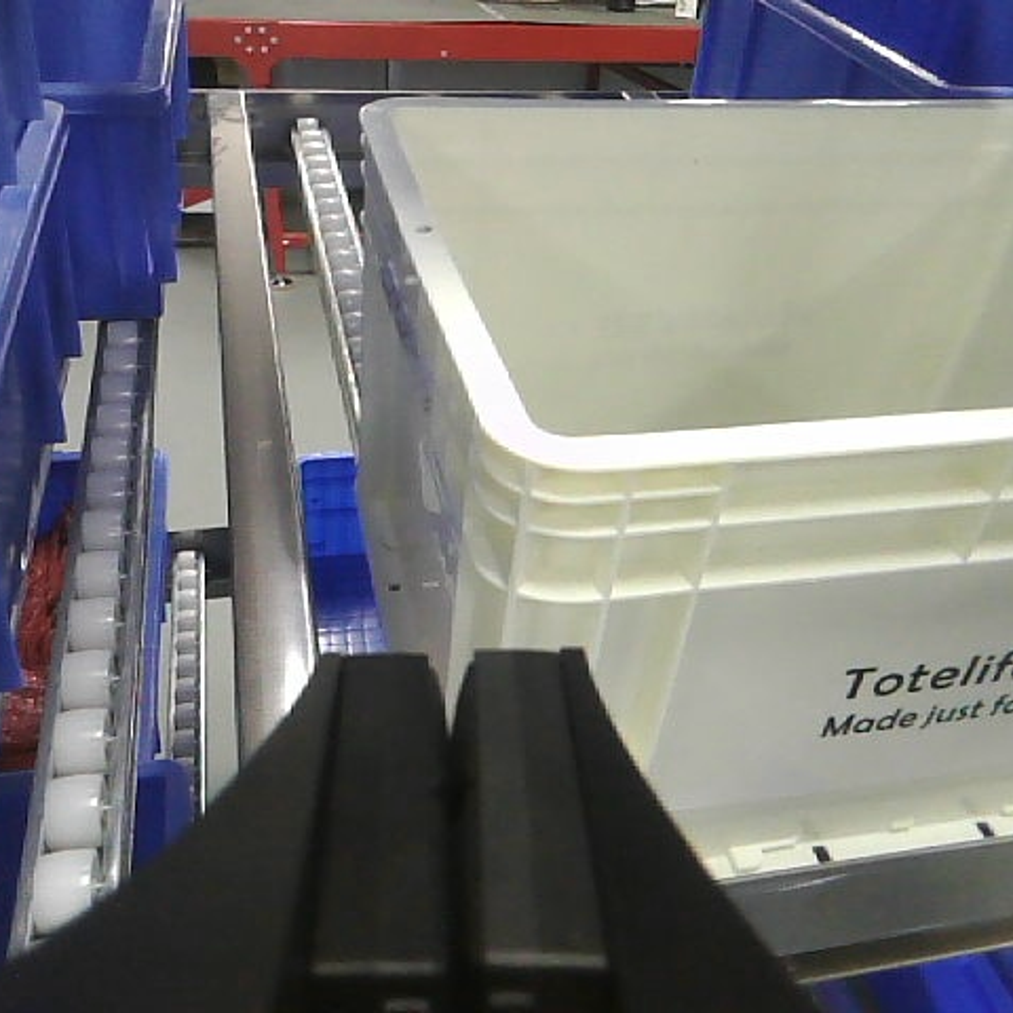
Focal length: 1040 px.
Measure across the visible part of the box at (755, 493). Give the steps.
Physical size ≈ 34.3 cm
Edge pixels: (755, 106), (755, 845)
Size in the image = 845 - 106 = 739 px
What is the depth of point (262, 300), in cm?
74.7
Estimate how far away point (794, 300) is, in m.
0.579
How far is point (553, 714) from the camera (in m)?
0.104
